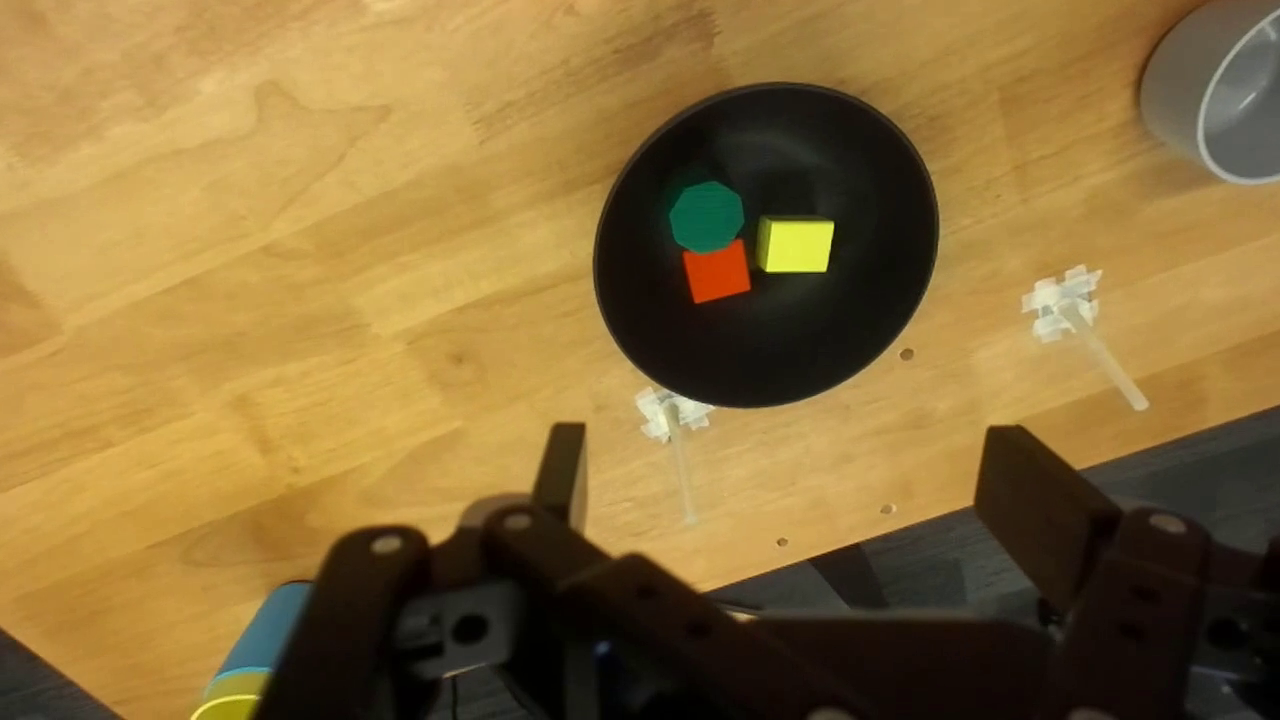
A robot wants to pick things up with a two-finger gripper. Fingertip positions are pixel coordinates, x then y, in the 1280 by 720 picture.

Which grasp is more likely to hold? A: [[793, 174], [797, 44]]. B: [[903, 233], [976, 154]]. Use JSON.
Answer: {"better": "A", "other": "finger_hits_object"}

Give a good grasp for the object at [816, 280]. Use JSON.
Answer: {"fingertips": [[583, 177], [726, 221]]}

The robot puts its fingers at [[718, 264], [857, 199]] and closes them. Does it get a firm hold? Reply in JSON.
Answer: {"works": false, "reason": "blocked"}

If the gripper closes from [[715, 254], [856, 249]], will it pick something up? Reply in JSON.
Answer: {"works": false, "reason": "blocked"}

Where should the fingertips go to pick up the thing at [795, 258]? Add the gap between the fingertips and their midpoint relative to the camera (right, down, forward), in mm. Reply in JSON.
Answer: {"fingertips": [[780, 277], [794, 182]], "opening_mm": 56, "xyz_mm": [82, -75, 415]}

